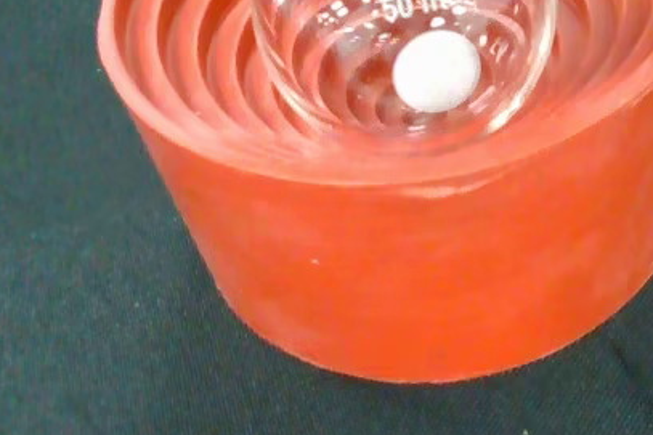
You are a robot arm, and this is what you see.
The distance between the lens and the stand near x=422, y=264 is fourteen centimetres.
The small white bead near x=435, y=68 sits fourteen centimetres from the camera.
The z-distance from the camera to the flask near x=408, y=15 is fourteen centimetres.
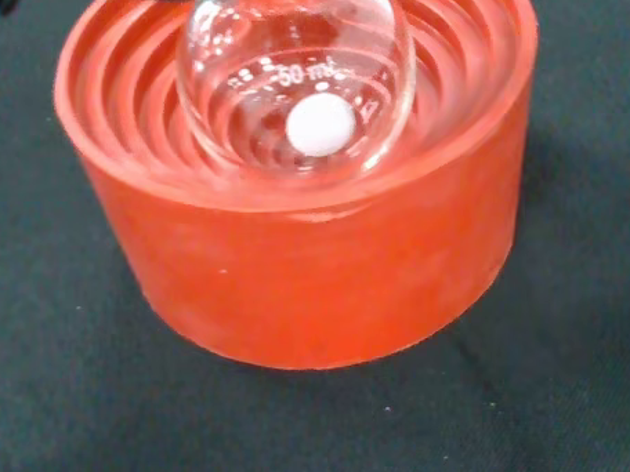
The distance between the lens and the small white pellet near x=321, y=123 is sixteen centimetres.
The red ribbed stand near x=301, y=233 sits fourteen centimetres from the camera.
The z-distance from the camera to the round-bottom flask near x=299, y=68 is sixteen centimetres.
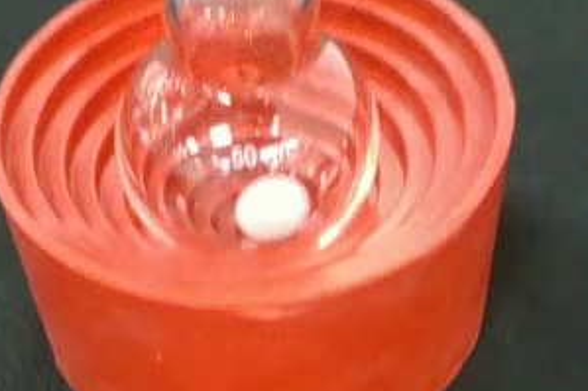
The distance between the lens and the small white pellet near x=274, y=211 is twenty centimetres.
